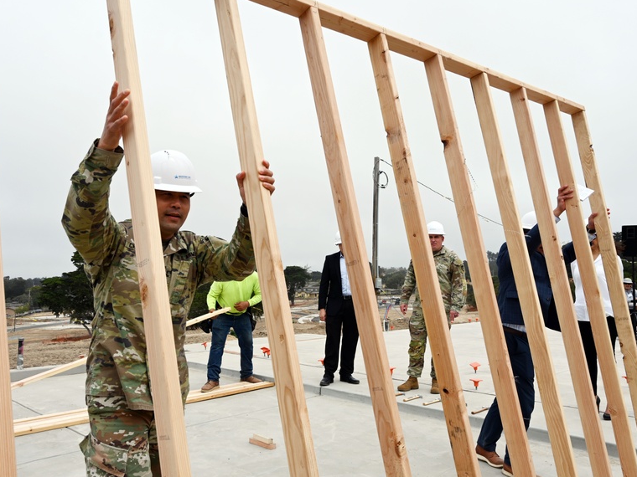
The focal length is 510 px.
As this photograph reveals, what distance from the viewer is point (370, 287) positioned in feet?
6.90

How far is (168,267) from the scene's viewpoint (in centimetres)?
240

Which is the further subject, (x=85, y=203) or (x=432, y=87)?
(x=432, y=87)

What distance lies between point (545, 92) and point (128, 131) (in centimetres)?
277

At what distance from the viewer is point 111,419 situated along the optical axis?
2127 mm

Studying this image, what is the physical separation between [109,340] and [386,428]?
4.02 feet

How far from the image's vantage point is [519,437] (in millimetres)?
2468

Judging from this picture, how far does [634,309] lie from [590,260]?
29.3 ft

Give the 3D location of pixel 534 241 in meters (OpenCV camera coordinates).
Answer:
(1.45, 0.02, 3.50)

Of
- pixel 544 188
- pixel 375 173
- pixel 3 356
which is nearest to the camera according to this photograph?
pixel 3 356

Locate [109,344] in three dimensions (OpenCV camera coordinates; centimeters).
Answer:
(-91, 46, 219)

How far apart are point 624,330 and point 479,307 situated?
1.52m

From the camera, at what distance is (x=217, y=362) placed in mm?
6627

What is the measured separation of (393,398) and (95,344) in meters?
1.31

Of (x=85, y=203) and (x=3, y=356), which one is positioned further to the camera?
(x=85, y=203)

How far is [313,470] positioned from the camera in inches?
68.2

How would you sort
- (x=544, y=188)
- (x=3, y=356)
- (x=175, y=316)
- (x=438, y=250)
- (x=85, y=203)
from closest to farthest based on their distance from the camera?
(x=3, y=356), (x=85, y=203), (x=175, y=316), (x=544, y=188), (x=438, y=250)

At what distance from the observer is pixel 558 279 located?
3.02 meters

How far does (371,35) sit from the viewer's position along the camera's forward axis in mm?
2476

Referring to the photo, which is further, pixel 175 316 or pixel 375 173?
pixel 375 173

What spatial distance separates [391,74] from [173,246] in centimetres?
132

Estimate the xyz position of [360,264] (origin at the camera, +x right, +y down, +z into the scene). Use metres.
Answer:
(0.17, 0.11, 2.07)

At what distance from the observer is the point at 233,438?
186 inches
